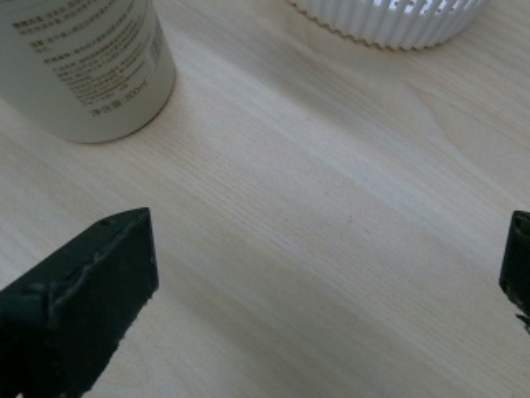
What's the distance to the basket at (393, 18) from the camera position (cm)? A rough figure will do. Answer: 18
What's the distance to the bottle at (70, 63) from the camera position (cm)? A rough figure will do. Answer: 14
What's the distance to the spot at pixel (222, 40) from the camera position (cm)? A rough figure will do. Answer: 21
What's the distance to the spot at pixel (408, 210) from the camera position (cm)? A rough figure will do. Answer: 18
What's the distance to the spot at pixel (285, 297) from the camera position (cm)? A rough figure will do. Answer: 17
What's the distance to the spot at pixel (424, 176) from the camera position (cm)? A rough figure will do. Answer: 18
